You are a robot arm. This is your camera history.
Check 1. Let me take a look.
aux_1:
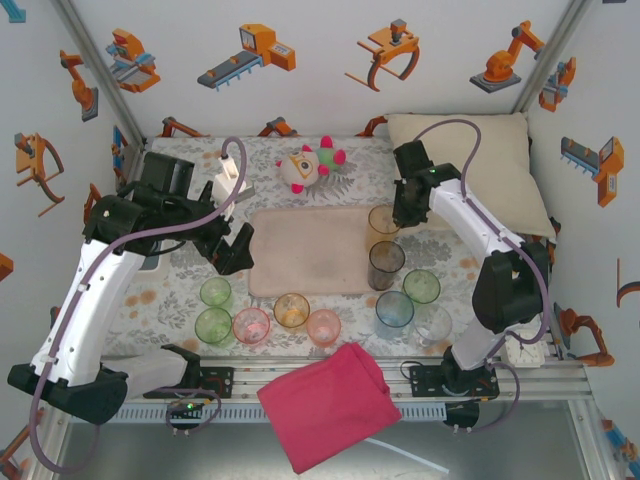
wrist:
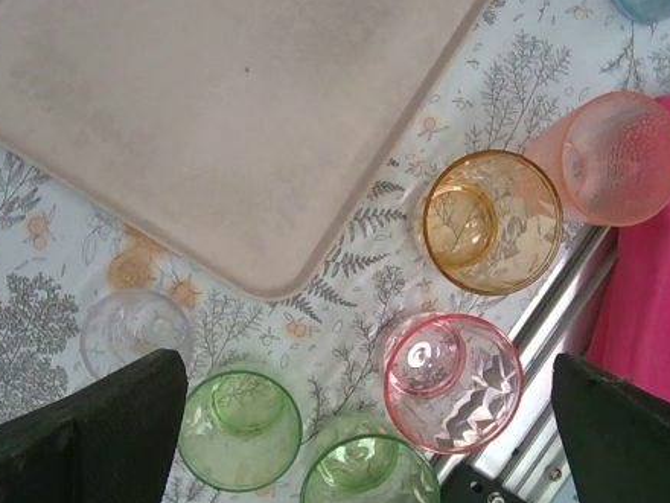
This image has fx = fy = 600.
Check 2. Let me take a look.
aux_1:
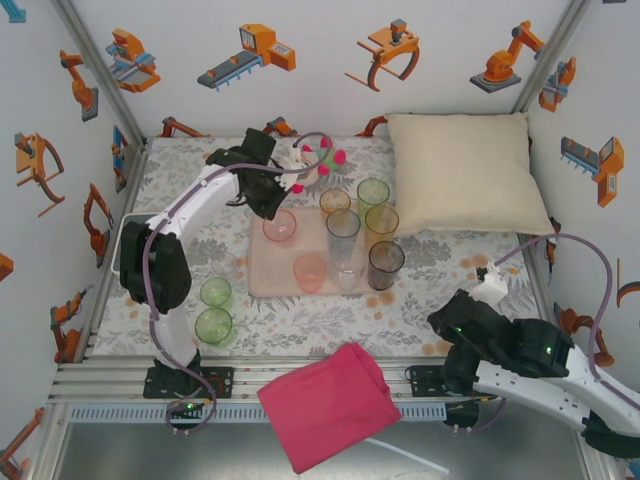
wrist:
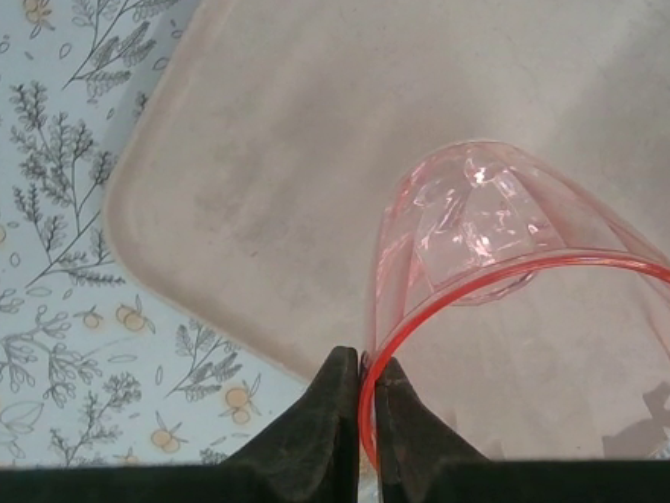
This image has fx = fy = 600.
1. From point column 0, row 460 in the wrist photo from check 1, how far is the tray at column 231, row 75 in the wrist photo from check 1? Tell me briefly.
I'd say 14.4 inches.
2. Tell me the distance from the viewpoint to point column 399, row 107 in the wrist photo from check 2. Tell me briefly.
Approximately 9.2 inches.
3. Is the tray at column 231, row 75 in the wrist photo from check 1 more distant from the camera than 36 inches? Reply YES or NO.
NO
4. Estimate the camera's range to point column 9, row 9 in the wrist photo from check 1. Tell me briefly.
15.8 inches or so.
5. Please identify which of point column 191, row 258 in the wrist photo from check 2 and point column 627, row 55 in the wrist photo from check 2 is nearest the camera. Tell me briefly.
The nearer one is point column 627, row 55 in the wrist photo from check 2.
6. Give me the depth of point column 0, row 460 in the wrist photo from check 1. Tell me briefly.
Its depth is about 3.1 inches.
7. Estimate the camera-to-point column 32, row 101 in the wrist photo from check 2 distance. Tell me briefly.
9.7 inches.
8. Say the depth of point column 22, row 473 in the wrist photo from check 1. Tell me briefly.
Close to 3.1 inches.
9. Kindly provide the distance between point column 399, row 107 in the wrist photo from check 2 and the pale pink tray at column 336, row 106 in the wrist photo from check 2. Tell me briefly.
I'd say 1.0 inches.
